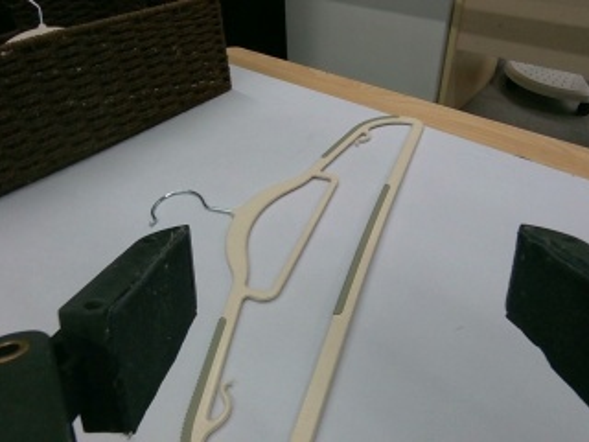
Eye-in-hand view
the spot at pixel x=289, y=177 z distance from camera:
0.39m.
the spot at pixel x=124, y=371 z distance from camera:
0.07m.
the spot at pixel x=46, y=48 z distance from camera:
0.37m.
